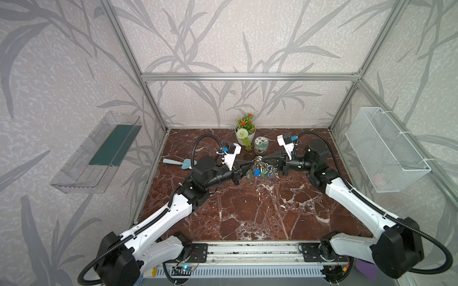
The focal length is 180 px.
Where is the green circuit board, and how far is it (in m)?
(176, 270), 0.730 m
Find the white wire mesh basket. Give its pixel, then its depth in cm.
(388, 169), 78.4 cm
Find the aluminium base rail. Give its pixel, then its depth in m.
(228, 253), 0.760 m
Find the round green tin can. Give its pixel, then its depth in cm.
(261, 143), 104.0 cm
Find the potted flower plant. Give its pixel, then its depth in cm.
(245, 128), 102.6 cm
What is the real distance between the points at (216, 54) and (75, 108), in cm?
63.0
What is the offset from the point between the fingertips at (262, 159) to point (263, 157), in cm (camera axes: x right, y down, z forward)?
0.5, -0.6, -0.7
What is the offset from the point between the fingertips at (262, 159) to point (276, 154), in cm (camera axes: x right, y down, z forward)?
5.0, -2.1, -1.8
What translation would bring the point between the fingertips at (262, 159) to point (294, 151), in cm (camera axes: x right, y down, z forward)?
10.8, -3.3, -6.0
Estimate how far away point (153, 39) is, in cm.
84.3
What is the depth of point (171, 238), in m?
0.632
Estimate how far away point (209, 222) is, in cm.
83.7
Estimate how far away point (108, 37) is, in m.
0.759
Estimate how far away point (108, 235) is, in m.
0.414
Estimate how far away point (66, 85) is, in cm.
57.6
